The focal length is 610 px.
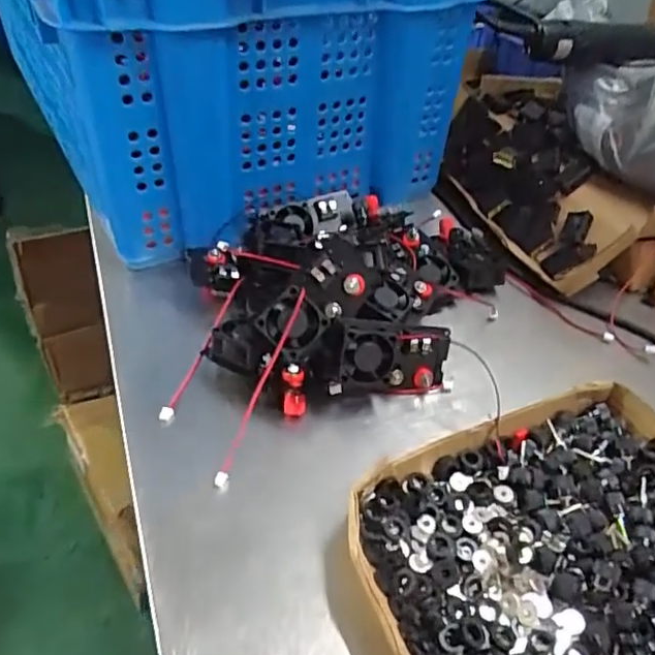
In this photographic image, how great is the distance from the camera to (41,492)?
128.9 cm

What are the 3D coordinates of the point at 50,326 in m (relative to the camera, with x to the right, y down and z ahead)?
(-0.462, -0.002, 1.067)

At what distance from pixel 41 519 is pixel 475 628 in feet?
3.692

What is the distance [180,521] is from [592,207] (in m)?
0.466

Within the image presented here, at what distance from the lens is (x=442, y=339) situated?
45.9cm

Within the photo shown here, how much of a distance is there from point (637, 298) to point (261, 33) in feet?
1.358

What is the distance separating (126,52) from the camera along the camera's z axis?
444 mm

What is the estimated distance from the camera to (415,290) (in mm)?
507

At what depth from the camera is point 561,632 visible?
337 mm

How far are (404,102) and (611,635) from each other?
463mm

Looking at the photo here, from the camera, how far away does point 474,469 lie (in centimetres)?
40.8

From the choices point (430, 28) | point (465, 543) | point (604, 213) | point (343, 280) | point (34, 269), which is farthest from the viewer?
point (34, 269)

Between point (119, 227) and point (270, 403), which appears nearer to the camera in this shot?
point (270, 403)

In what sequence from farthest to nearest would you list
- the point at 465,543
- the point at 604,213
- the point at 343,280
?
1. the point at 604,213
2. the point at 343,280
3. the point at 465,543

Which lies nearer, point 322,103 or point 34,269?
point 322,103

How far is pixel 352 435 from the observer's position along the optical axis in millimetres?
452

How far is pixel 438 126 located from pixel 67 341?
29.82 inches

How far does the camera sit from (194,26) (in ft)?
1.380

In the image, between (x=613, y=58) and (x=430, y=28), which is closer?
(x=430, y=28)

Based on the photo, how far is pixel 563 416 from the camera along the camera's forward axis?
0.433m

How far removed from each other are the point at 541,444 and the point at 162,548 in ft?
0.865

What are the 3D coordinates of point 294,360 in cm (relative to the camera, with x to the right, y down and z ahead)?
(-2.2, 2.3, 44.2)

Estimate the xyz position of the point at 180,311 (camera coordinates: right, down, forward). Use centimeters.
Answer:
(-12.8, -1.4, 54.8)
